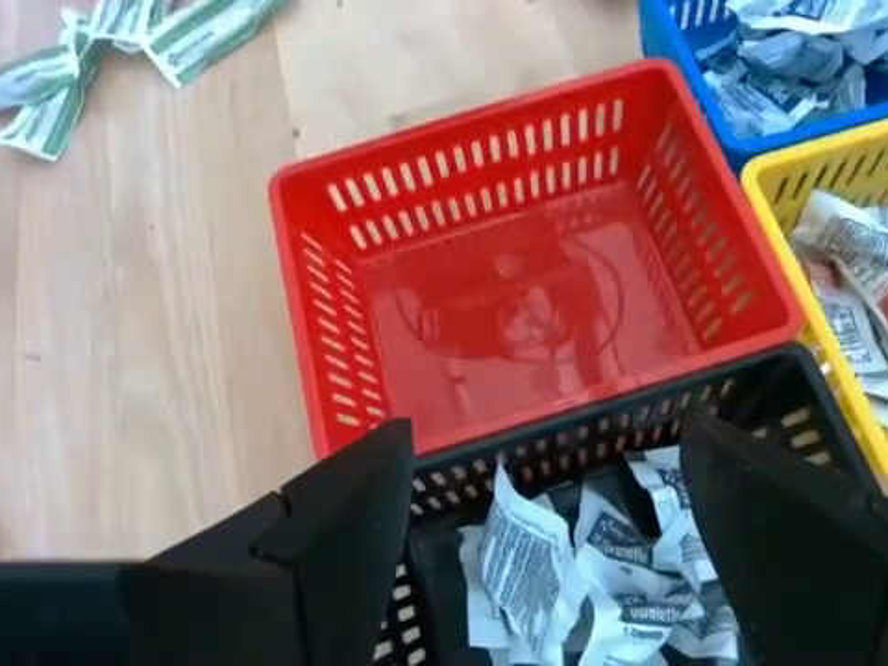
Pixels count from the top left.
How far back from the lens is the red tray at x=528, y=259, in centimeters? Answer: 25.3
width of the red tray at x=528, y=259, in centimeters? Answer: 15.0
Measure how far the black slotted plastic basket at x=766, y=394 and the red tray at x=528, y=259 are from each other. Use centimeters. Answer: 10.7
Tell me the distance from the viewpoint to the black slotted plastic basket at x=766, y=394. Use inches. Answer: 7.6
